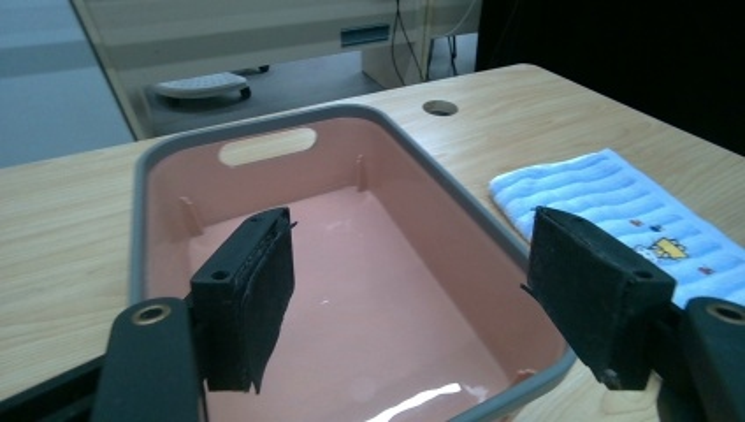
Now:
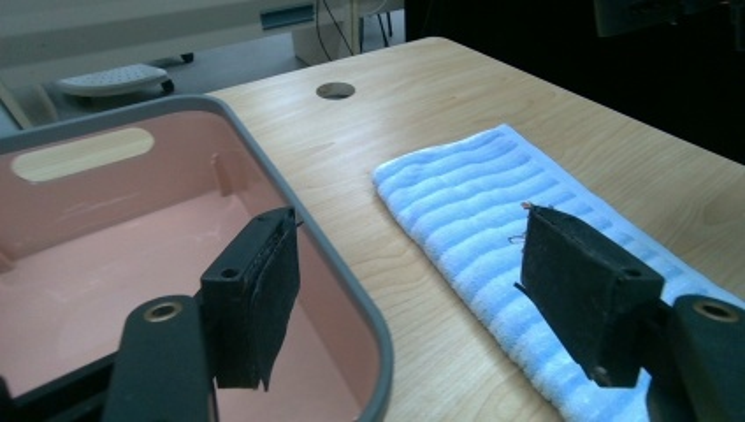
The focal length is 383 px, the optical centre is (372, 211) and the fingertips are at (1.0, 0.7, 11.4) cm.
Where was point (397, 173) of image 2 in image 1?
[514, 184]
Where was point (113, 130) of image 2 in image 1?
[290, 129]
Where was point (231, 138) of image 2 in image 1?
[386, 142]
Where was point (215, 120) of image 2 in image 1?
[370, 126]
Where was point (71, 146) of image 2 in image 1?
[259, 139]
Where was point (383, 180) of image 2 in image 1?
[501, 189]
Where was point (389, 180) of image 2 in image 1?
[506, 190]
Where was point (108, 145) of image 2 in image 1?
[282, 140]
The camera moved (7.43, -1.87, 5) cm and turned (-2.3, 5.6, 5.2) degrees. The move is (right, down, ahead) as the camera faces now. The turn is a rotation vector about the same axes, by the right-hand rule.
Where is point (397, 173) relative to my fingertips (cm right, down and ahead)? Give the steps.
In image 1: (514, 184)
Lens distortion: small
Without the rotation = (514, 184) rotated by (2.3, -5.6, -5.2) degrees = (470, 159)
Shift in x = 470 - 397 = 73 px
Pixels from centre = 470 - 372 = 98 px
Depth = (focal length × move right - pixels from centre × move ahead) / shift = (383 × 7.43 - 98 × 5) / 73 = (2845.69 - 490) / 73 = 2355.69 / 73 = 32.3 cm
Right of the camera = (x - centre x) × depth / focal length = (397 - 372) × 32.3 / 383 = 2.1 cm
Down from the camera = (y - centre y) × depth / focal length = (173 - 211) × 32.3 / 383 = -3.2 cm
Offset = (right, down, depth) - fingertips = (2.1, -3.2, 32.3) - (1.0, 0.7, 11.4) = (1.1, -3.9, 20.9) cm
If I closed now, would that point be between the fingertips? no
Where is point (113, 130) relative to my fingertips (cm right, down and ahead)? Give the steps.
In image 1: (290, 129)
Lens distortion: small
Without the rotation = (290, 129) rotated by (2.3, -5.6, -5.2) degrees = (241, 120)
Shift in x = 241 - 113 = 128 px
Pixels from centre = 241 - 372 = -131 px
Depth = (focal length × move right - pixels from centre × move ahead) / shift = (383 × 7.43 - (-131) × 5) / 128 = (2845.69 - (-655)) / 128 = 3500.69 / 128 = 27.3 cm
Right of the camera ≈ -18.7 cm
Down from the camera ≈ -5.8 cm
Offset = (right, down, depth) - fingertips = (-18.7, -5.8, 27.3) - (1.0, 0.7, 11.4) = (-19.7, -6.5, 15.9) cm
If I closed now, would that point be between the fingertips? no
